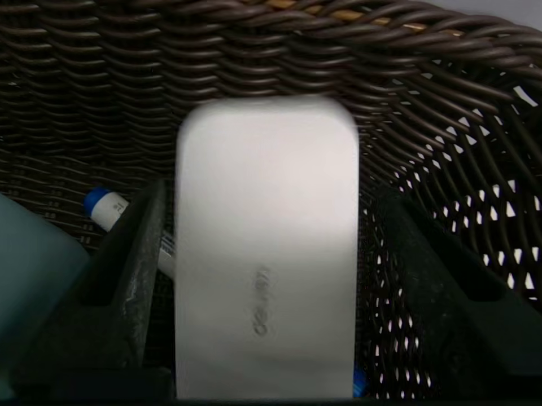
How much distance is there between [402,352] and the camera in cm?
15.7

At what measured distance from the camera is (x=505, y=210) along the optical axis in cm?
12.9

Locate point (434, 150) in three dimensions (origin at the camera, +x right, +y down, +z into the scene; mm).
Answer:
(65, -21, 151)

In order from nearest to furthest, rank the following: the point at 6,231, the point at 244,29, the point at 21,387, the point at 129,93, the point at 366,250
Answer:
the point at 21,387 → the point at 6,231 → the point at 244,29 → the point at 129,93 → the point at 366,250

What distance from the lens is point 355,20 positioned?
0.110m

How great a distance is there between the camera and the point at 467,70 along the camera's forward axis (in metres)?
0.123

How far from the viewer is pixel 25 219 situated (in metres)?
0.093

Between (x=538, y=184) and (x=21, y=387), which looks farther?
(x=538, y=184)

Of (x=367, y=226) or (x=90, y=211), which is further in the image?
(x=367, y=226)

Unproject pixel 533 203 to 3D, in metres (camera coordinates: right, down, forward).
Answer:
(0.082, 0.000, 0.120)

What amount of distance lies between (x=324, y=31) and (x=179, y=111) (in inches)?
2.56

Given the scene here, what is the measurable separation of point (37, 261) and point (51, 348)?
37 mm

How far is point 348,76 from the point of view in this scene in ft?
0.417

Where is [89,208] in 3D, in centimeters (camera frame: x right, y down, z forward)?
(-8.7, 0.3, 16.7)

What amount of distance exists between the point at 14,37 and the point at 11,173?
83 mm

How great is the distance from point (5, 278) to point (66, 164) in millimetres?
126

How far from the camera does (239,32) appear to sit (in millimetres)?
115

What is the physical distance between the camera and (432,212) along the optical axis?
0.161 m

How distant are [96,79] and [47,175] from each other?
0.252 ft

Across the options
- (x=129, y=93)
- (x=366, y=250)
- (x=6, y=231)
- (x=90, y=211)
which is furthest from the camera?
(x=366, y=250)

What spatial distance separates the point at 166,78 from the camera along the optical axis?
129mm

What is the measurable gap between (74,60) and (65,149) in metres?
0.065

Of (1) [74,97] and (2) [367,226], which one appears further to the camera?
(2) [367,226]
